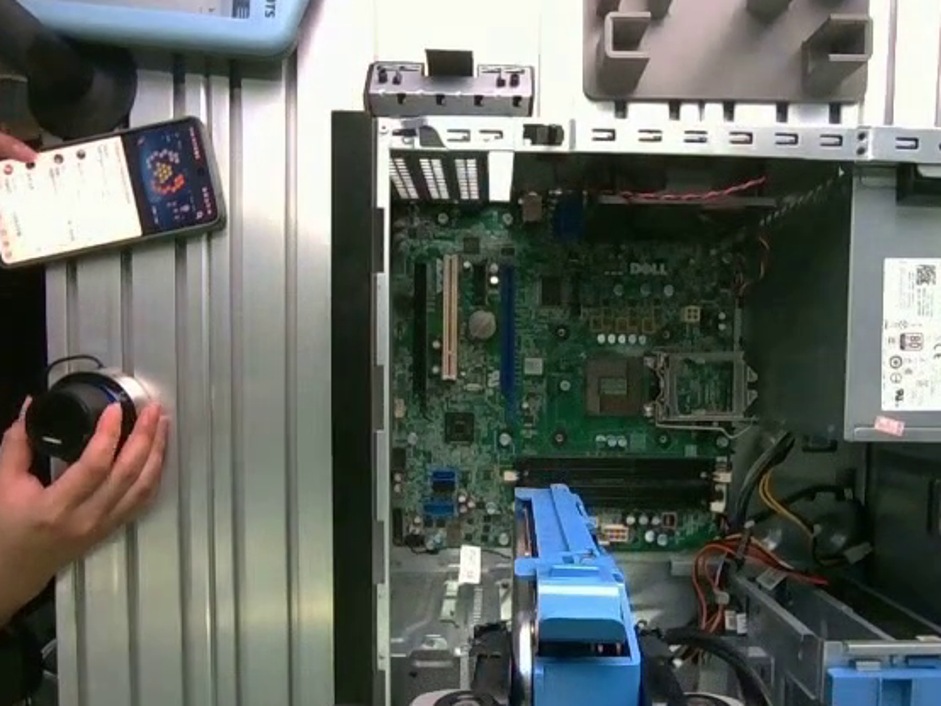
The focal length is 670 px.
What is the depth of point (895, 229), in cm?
33.7
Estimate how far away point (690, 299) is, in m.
0.475
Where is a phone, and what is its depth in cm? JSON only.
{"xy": [124, 187], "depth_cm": 46.7}
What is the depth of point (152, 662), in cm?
50.0
